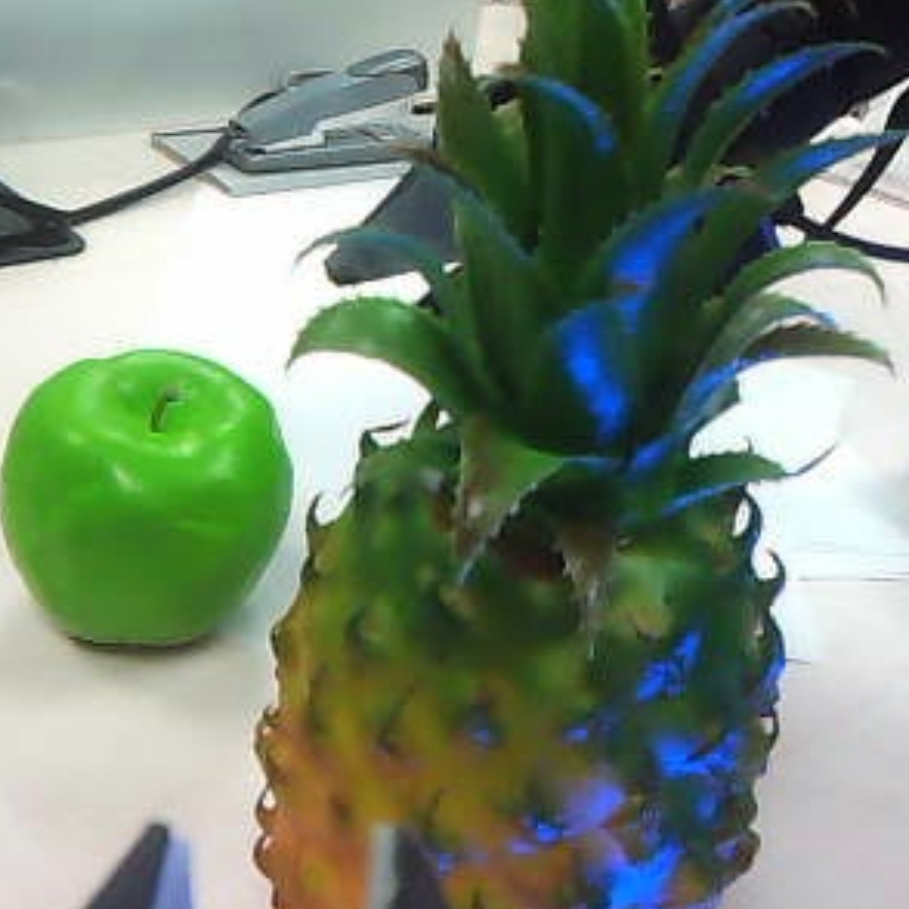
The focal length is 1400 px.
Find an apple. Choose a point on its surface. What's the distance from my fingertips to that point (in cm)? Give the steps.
Where the fingertips would meet: at (278, 851), depth ≈ 9.5 cm
Apple: at (146, 477), depth ≈ 35.9 cm
Forward = object depth - fingertip depth = 35.9 - 9.5 = 26.4 cm
Right of the fingertips ≈ -6.0 cm
Down from the fingertips ≈ 1.1 cm
Straight-line distance = sqrt(forward^2 + right^2 + down^2) = sqrt(26.4^2 + (-6.0)^2 + 1.1^2) = 27.1 cm
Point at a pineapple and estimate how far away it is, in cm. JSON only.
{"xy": [530, 641], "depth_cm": 23.8}
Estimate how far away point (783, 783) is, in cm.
37.4
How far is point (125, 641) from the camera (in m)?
0.379
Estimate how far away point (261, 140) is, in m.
0.750
